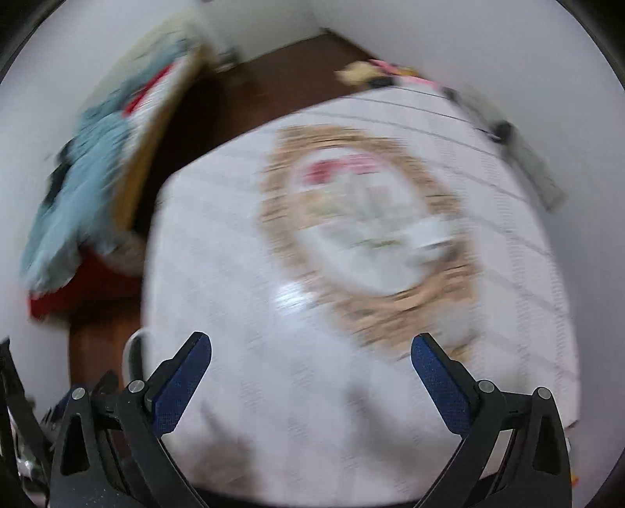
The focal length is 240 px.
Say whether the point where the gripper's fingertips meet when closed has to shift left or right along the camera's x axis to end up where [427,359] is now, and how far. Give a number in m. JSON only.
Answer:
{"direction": "right", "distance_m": 0.050}

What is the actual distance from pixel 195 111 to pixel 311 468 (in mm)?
2136

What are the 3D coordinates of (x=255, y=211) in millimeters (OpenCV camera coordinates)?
(-72, -70, 302)

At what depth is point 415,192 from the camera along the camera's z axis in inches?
9.49

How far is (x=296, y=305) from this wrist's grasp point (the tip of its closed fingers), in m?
0.115

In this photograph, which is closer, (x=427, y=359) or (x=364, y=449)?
(x=427, y=359)

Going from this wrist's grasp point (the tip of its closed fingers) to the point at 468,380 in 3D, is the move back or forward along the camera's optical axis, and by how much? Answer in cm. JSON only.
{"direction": "back", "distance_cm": 6.2}

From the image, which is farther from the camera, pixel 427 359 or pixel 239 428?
pixel 239 428

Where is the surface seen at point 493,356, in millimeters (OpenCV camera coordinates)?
(169, 84, 164)

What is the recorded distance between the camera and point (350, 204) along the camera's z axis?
0.858ft

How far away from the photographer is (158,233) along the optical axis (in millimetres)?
364

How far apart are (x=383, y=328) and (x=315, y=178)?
0.196 m

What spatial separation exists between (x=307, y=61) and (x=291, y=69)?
5.46 inches

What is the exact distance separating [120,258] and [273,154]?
63.1cm

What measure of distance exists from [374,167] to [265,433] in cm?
32.5

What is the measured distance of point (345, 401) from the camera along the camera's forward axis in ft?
0.644

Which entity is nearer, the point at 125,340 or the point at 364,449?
the point at 364,449

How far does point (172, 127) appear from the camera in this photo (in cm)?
149.0

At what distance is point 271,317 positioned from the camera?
247 mm

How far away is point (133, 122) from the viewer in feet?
2.275

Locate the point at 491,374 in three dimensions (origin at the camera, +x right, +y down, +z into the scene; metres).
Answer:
(0.166, 0.100, 0.158)

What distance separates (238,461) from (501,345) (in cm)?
30.3

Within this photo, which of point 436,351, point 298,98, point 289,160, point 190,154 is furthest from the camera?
point 190,154

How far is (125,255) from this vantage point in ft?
1.986

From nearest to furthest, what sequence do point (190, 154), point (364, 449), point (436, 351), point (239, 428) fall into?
point (436, 351) → point (364, 449) → point (239, 428) → point (190, 154)

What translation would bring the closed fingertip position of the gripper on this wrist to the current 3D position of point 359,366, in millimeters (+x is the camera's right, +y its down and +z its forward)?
(43, 56, 75)

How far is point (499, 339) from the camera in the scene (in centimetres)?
16.6
